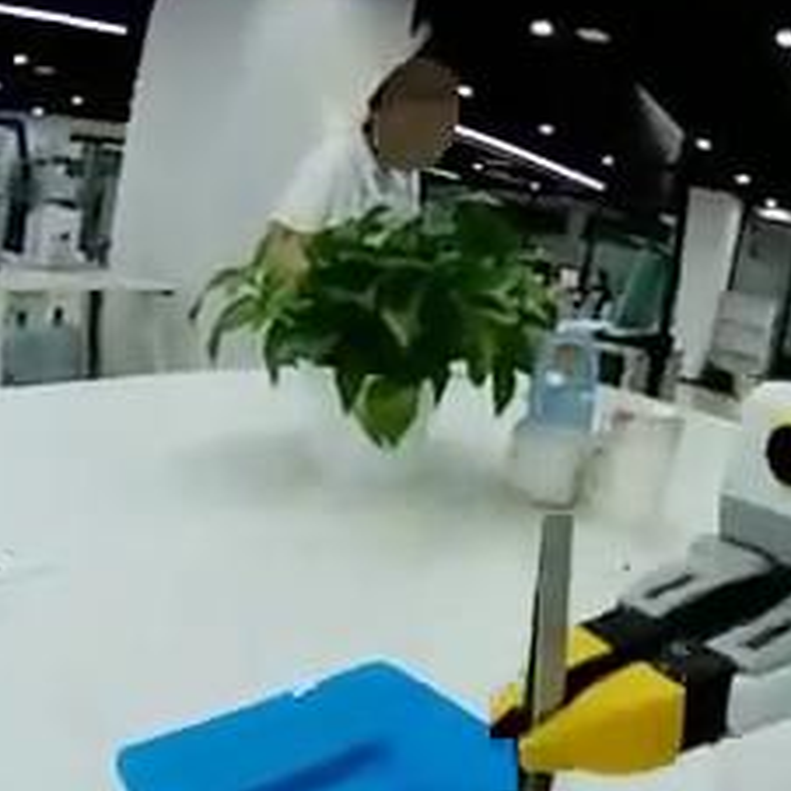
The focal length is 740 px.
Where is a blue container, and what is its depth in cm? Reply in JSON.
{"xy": [372, 789], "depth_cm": 36.1}
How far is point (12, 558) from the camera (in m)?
0.517
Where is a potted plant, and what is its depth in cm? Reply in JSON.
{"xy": [400, 306], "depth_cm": 70.3}
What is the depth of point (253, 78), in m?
2.753
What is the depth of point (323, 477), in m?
0.828
